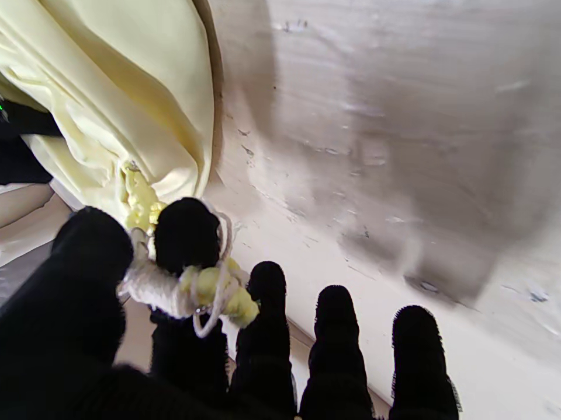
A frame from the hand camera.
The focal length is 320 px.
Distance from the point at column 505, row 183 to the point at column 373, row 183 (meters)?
0.046 m.

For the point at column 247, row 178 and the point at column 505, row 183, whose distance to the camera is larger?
The point at column 247, row 178.

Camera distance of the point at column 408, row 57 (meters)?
0.081 m.

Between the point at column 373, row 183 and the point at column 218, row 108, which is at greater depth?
The point at column 218, row 108.

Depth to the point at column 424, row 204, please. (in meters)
0.113 m.

